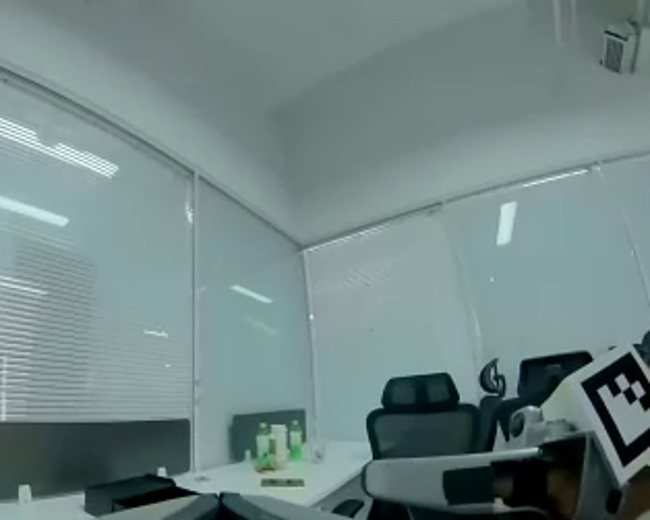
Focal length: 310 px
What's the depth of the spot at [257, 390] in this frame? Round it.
Roughly 1.7 m
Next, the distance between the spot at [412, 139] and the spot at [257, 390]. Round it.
Roughly 2.3 m
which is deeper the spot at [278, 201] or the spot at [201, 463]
The spot at [278, 201]
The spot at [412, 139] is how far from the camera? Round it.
Roughly 2.7 m
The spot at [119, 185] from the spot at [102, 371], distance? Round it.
Roughly 0.8 m
